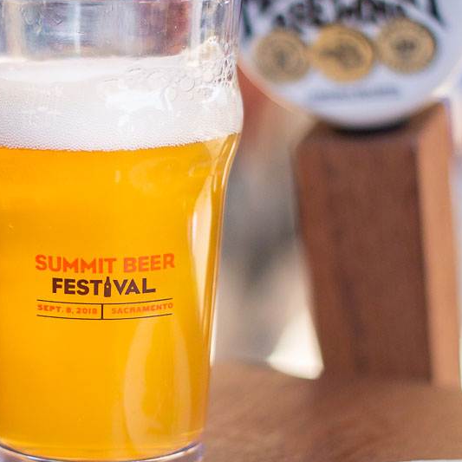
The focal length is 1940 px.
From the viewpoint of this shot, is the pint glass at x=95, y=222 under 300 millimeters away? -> no
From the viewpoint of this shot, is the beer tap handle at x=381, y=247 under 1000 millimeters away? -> yes
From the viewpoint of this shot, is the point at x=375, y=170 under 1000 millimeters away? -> yes
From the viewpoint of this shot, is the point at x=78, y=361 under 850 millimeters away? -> yes
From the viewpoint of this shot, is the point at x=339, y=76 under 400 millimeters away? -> no
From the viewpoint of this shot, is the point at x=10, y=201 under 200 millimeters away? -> no
